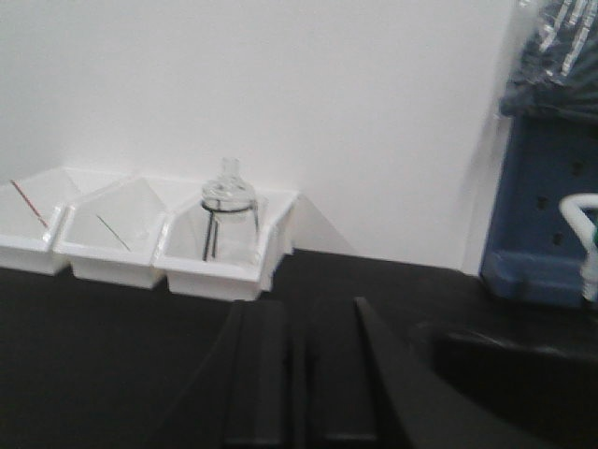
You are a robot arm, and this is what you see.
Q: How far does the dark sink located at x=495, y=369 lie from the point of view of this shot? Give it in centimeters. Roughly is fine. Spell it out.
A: Fifty-nine centimetres.
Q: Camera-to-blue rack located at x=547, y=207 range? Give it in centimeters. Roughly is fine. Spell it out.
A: Sixty-nine centimetres.
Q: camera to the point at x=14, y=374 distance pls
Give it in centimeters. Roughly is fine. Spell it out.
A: Fifty-one centimetres.
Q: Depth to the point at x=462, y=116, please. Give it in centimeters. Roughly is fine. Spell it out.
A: Seventy-one centimetres.
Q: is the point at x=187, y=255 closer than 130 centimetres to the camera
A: Yes.
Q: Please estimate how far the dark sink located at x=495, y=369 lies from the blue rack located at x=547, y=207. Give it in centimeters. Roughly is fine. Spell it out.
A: Twenty-six centimetres.
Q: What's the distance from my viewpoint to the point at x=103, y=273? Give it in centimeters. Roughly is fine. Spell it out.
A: Seventy centimetres.
